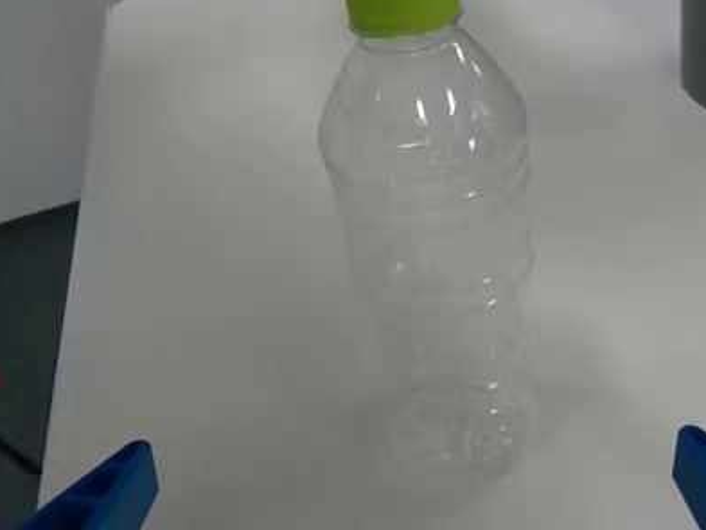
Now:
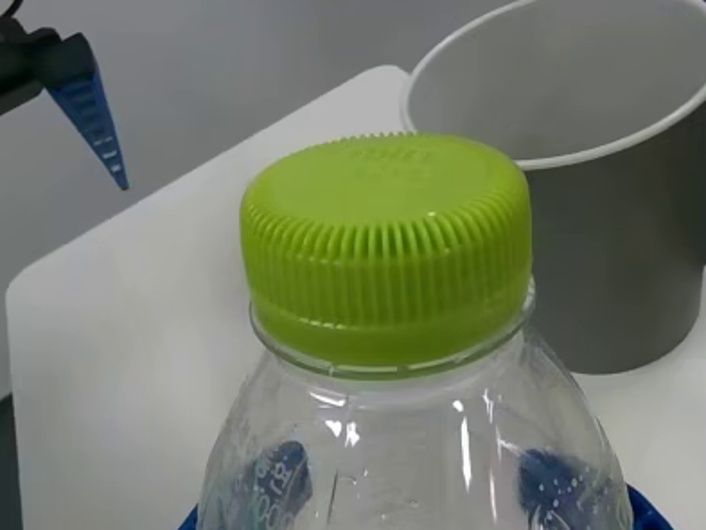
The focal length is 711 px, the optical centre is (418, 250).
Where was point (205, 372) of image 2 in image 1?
[316, 81]
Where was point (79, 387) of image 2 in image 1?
[173, 75]
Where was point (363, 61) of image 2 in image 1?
out of view
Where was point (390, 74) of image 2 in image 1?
out of view
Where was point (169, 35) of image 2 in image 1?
out of view
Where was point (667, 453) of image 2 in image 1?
out of view
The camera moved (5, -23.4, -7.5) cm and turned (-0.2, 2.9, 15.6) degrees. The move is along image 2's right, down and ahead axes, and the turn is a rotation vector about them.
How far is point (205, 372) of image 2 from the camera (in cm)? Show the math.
In image 1: (316, 81)
Lens distortion: small
Corrected for the turn = (316, 81) rotated by (0.2, -2.9, -15.6) degrees = (237, 116)
Disparity in y = 116 - 372 = -256 px
Pixels from centre = 116 - 250 = -134 px
Depth = (focal length * move down - pixels from centre * move ahead) / disparity = (711 * (-23.4) - (-134) * (-7.5)) / (-256) = (-16637.4 - 1005) / (-256) = -17642.4 / (-256) = 68.9 cm
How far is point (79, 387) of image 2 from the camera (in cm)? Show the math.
In image 1: (173, 75)
Lens distortion: small
Corrected for the turn = (173, 75) rotated by (0.2, -2.9, -15.6) degrees = (93, 148)
Disparity in y = 148 - 387 = -239 px
Pixels from centre = 148 - 250 = -102 px
Depth = (focal length * move down - pixels from centre * move ahead) / disparity = (711 * (-23.4) - (-102) * (-7.5)) / (-239) = (-16637.4 - 765) / (-239) = -17402.4 / (-239) = 72.8 cm
